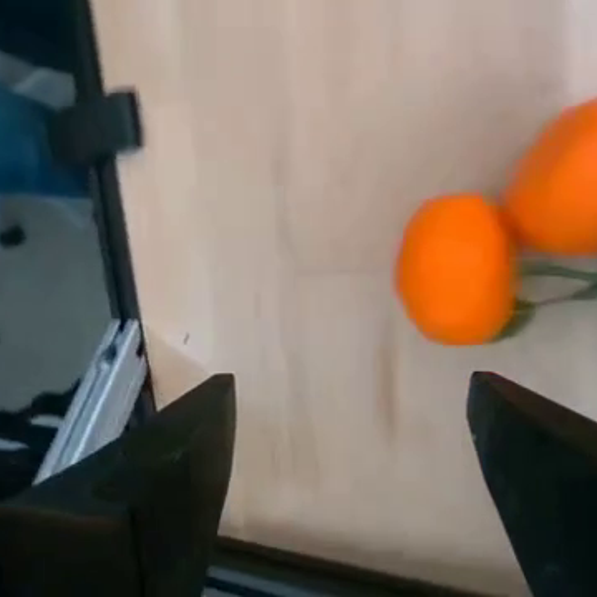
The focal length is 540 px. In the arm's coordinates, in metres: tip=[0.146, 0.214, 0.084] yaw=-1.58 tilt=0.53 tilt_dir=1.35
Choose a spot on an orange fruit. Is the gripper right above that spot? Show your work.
Orange fruit: pixel (456, 254)
Where the gripper would land: (424, 328)
Gap right in the image ≈ 0.008 m
Gap up in the image ≈ 0.022 m
Image right, in the arm's axes = (cos(yaw), sin(yaw)) = (cos(-1.58), sin(-1.58)) = (-0.009, -1.000)
Image up, in the arm's axes = (-sin(yaw), cos(yaw)) = (1.000, -0.009)
Move = gap right × image right + gap up × image up = 0.008 × (-0.009, -1.000) + 0.022 × (1.000, -0.009) = (0.022, -0.008) m
New position = tip + move = (0.146, 0.214) + (0.022, -0.008) = (0.168, 0.206) m
Distance to move = √(0.022² + (-0.008)²) = 0.023 m
Lined up (within 0.02 m)? 0.023 ≥ 0.02, so no
